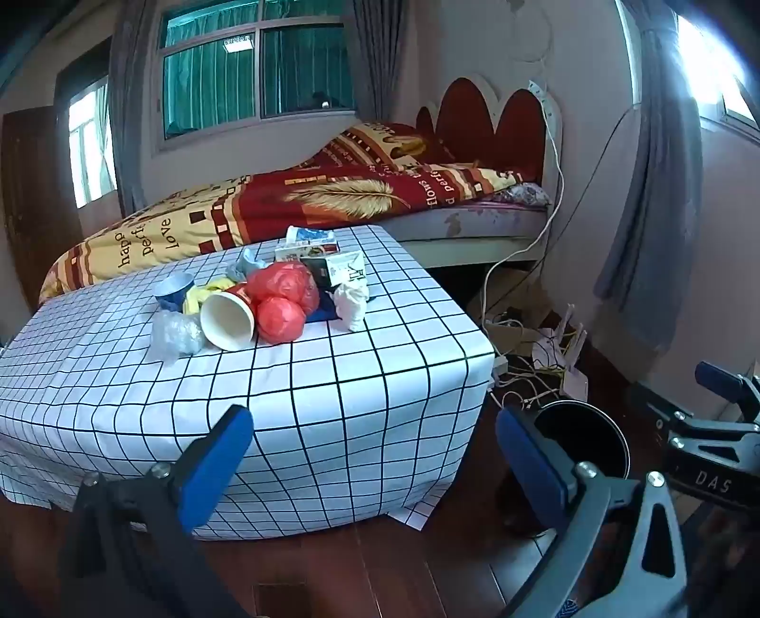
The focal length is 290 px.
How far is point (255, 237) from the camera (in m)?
0.685
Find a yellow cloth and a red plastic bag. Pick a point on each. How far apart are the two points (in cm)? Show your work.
Yellow cloth: pixel (199, 293), depth ≈ 36.4 cm
Red plastic bag: pixel (280, 320), depth ≈ 32.2 cm
Offset in the image plane ≈ 15.0 cm
Depth offset = 36.4 − 32.2 = 4.2 cm
Total distance = √(offset in the image plane² + depth offset²) = √(15.0² + 4.2²) = 15.6 cm
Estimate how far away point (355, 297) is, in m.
0.337
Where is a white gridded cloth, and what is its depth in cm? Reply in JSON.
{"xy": [365, 419], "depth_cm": 28.6}
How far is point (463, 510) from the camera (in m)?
0.527
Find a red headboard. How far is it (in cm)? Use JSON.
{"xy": [463, 127], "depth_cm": 126.0}
